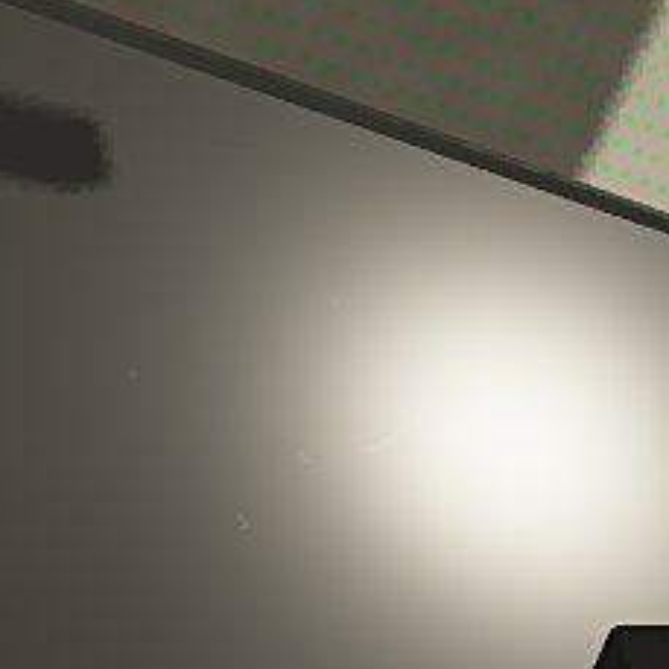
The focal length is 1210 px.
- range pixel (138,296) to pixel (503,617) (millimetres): 89
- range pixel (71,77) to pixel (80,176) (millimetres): 12
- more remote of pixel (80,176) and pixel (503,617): pixel (503,617)
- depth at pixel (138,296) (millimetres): 169
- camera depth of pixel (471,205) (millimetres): 182
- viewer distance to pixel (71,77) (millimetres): 156
